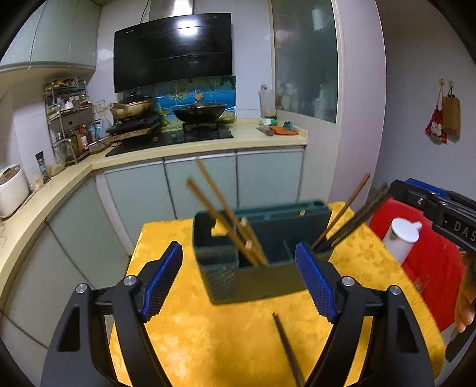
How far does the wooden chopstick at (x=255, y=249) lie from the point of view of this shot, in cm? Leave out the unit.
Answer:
19.2
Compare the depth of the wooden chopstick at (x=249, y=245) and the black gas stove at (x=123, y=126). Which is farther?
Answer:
black gas stove
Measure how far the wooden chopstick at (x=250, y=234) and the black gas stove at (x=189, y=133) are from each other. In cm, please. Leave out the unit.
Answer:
101.0
